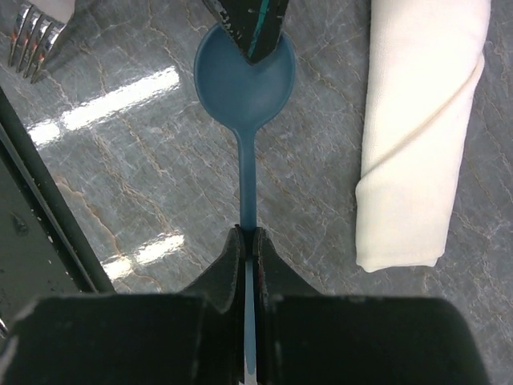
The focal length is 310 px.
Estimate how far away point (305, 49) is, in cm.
24.6
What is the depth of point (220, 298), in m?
0.07
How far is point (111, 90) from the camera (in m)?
0.23
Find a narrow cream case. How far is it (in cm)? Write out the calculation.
Pixel: (421, 129)
Edge pixels: (363, 130), (464, 139)
Apparent size = √((464 − 363)² + (139 − 130)²) = 101 px
Physical size ≈ 7.9 cm
Depth = focal length × physical size ÷ apparent size = 310 × 7.9 ÷ 101 = 24.2 cm
